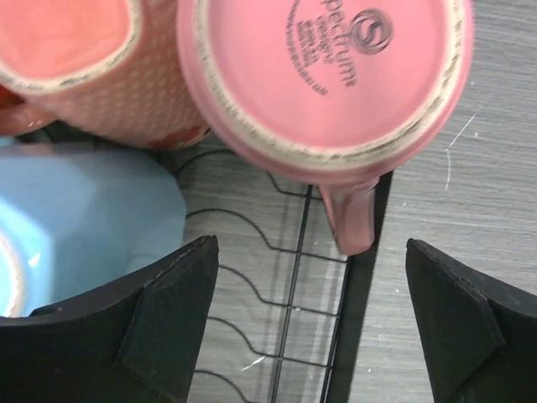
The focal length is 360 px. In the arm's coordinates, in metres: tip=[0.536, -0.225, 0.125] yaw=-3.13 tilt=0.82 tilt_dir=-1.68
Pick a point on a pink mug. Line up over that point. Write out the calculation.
Pink mug: pixel (71, 60)
Going straight down, the gripper lands at: (294, 221)
Gap right in the picture ≈ -0.075 m
Gap up in the picture ≈ 0.062 m
Picture right, in the arm's axes = (cos(yaw), sin(yaw)) = (cos(-3.13), sin(-3.13)) = (-1.000, -0.012)
Picture up, in the arm's axes = (-sin(yaw), cos(yaw)) = (0.012, -1.000)
Move = gap right · picture right + gap up · picture up = -0.075 · (-1.000, -0.012) + 0.062 · (0.012, -1.000) = (0.076, -0.061) m
Goal = tip + move = (0.536, -0.225) + (0.076, -0.061) = (0.612, -0.286) m
Distance to move = √(0.076² + (-0.061)²) = 0.097 m
Lined up to begin with (within 0.02 m)? 0.097 ≥ 0.02, so no
